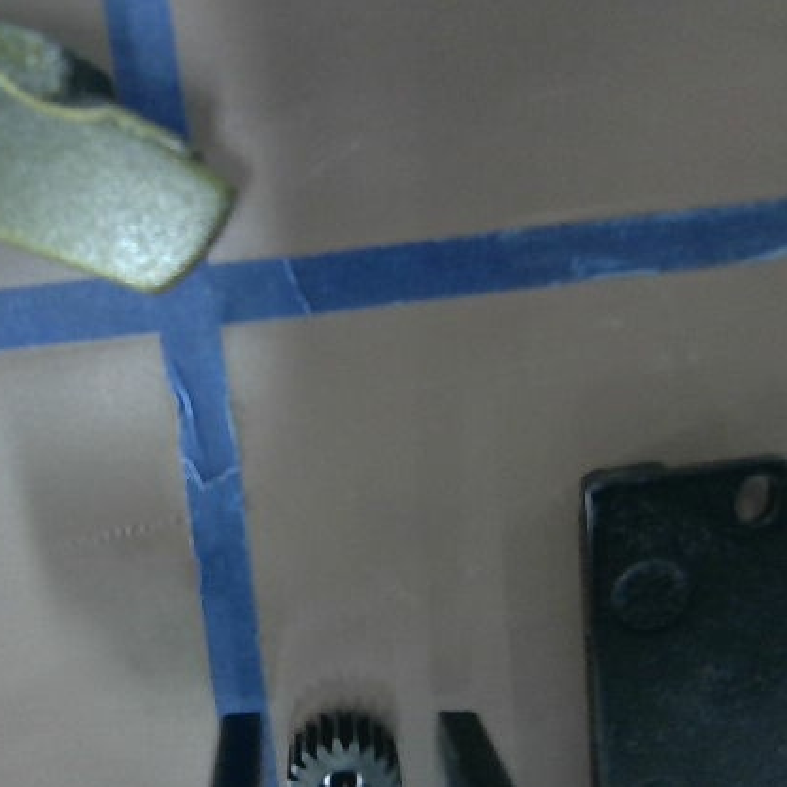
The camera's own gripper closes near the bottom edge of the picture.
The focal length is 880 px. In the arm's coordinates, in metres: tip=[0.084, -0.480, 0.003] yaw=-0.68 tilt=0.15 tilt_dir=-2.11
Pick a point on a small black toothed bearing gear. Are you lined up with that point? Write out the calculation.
Small black toothed bearing gear: pixel (344, 770)
Going straight down, the gripper lands at: (348, 766)
Gap right in the image ~ -0.001 m
Gap up in the image ~ -0.001 m
Image right, in the arm's axes = (cos(yaw), sin(yaw)) = (cos(-0.68), sin(-0.68)) = (0.778, -0.629)
Image up, in the arm's axes = (-sin(yaw), cos(yaw)) = (0.629, 0.778)
Move = gap right * image right + gap up * image up = -0.001 * (0.778, -0.629) + (-0.001) * (0.629, 0.778) = (-0.001, 0.000) m
Target = tip + move = (0.084, -0.480) + (-0.001, 0.000) = (0.083, -0.480) m
Distance to move = sqrt((-0.001)**2 + 0.000**2) = 0.001 m
Lined up (within 0.02 m)? 0.001 < 0.02, so yes
